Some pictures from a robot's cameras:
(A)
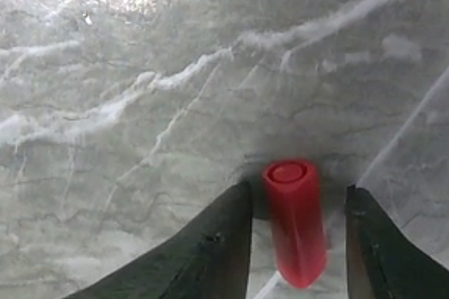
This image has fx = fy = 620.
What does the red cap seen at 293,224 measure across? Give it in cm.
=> The red cap seen at 293,224: about 1.2 centimetres.
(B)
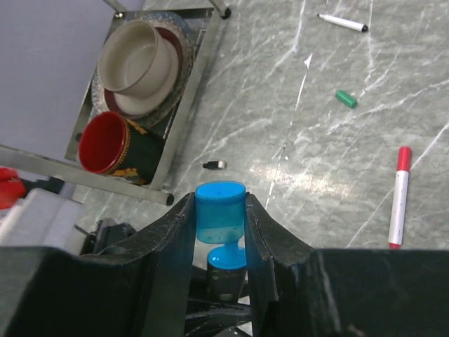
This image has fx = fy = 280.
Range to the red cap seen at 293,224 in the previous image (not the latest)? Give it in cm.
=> The depth is 14.6 centimetres.
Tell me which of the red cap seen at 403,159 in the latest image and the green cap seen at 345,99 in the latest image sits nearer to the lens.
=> The red cap, by the look of it.
